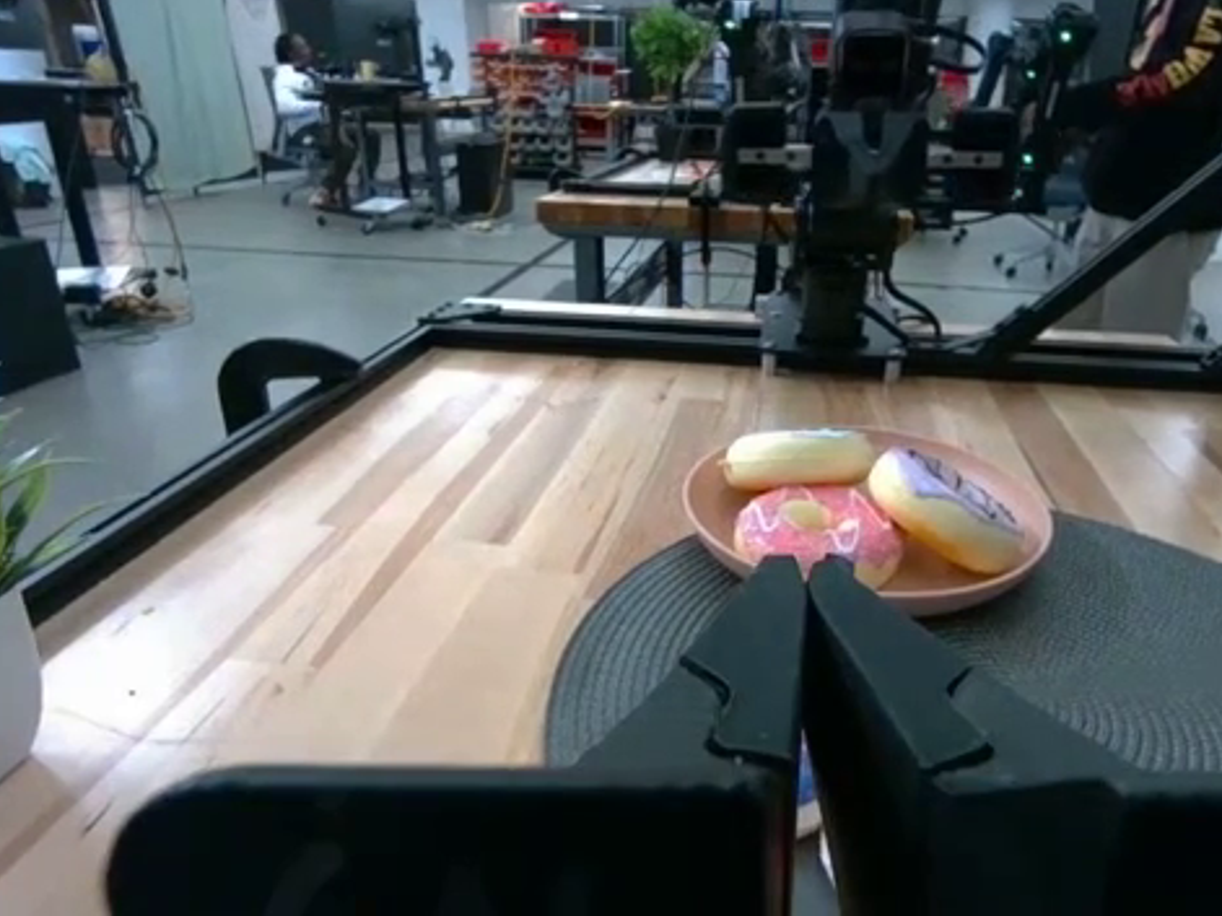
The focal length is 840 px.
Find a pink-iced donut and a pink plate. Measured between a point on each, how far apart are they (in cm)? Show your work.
Pink-iced donut: pixel (818, 522), depth ~ 40.4 cm
Pink plate: pixel (932, 590), depth ~ 39.7 cm
Difference in the image plane ~ 6.2 cm
Depth difference = 40.4 - 39.7 = 0.7 cm
Total distance = sqrt(difference in the image plane**2 + depth difference**2) = sqrt(6.2**2 + 0.7**2) = 6.2 cm
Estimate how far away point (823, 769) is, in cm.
8.8
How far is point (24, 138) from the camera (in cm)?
372.3
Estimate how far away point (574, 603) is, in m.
0.402
